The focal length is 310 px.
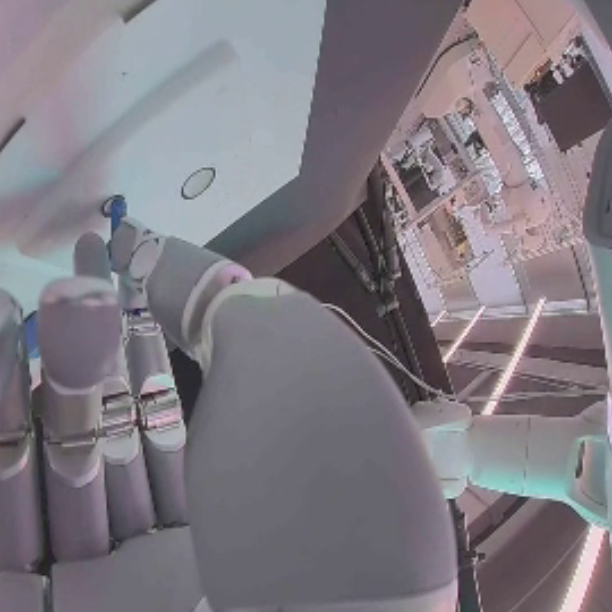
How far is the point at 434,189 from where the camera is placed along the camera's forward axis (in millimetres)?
3290

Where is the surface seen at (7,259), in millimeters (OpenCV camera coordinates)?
(-125, -20, 88)

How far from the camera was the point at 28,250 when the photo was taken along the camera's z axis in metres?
0.095

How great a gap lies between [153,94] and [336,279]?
63.7 centimetres

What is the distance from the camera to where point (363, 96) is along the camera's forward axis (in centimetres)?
22.6

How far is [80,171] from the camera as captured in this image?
0.089 meters

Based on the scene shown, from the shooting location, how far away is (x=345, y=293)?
28.21 inches

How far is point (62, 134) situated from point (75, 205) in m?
0.034

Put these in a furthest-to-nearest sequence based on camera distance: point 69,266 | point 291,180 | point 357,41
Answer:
point 291,180
point 357,41
point 69,266

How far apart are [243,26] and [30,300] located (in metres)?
0.150

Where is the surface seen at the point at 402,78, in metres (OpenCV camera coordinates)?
(0.091, -0.154, 0.240)

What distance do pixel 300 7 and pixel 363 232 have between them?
2.262 feet

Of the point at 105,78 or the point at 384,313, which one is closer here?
the point at 105,78

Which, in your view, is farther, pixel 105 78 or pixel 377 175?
pixel 377 175

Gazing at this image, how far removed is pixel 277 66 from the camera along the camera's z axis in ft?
0.434

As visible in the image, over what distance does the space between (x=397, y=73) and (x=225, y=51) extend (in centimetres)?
18.1

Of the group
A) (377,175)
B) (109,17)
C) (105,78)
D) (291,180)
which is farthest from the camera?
(377,175)

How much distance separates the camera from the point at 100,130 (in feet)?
0.275

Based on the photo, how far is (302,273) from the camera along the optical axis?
69.5 centimetres

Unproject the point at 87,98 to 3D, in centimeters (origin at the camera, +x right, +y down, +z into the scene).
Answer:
(-6.3, -5.5, 7.1)

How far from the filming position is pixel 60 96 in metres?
0.062

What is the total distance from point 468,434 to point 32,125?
1.710 feet
